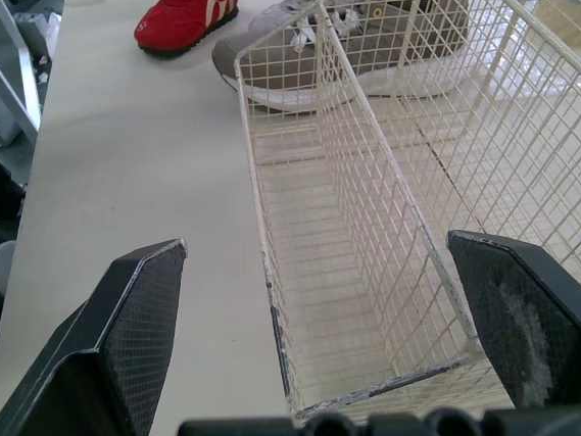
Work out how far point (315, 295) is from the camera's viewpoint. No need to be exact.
approx. 29 cm
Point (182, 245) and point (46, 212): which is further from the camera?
point (46, 212)
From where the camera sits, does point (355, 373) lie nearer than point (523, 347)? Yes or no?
no
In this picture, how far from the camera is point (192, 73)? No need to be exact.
approx. 46 cm
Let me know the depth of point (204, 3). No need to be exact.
approx. 48 cm
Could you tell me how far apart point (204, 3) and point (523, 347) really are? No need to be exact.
approx. 51 cm
